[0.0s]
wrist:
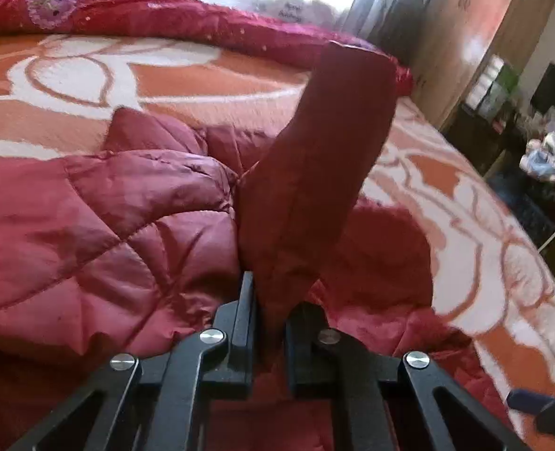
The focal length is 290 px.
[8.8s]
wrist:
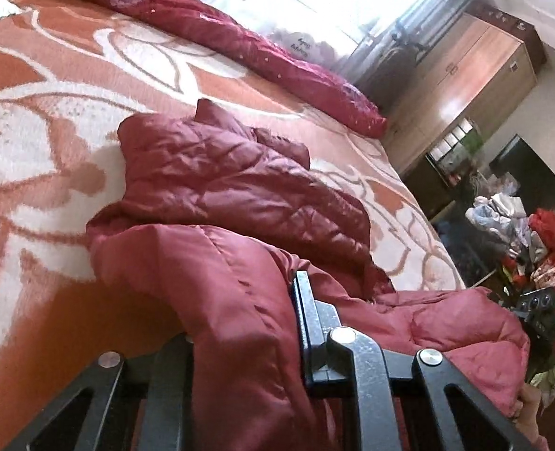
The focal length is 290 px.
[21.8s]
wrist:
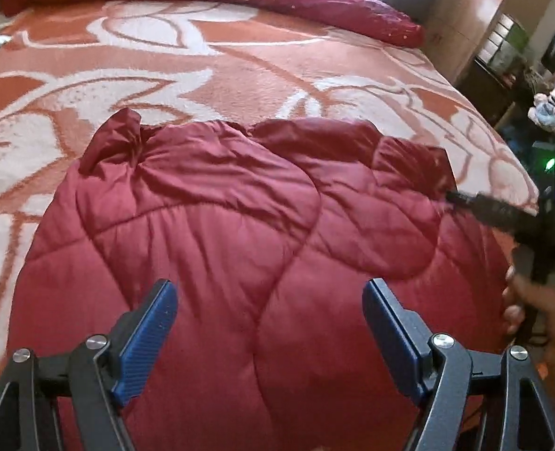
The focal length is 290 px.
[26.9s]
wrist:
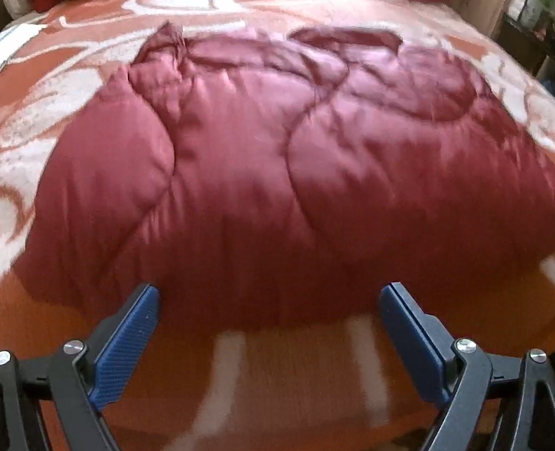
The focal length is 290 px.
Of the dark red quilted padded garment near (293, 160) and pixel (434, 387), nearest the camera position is pixel (434, 387).
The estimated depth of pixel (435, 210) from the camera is 147 mm.
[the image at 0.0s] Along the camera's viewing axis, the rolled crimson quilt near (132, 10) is 563 mm out.
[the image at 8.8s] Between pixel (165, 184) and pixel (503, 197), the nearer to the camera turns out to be pixel (165, 184).
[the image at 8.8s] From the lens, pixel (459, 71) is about 1849 mm away.
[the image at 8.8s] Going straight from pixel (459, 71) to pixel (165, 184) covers 2591 mm.
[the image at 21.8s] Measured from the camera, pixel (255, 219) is 204 mm away.
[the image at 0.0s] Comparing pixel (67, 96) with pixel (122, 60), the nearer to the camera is pixel (67, 96).
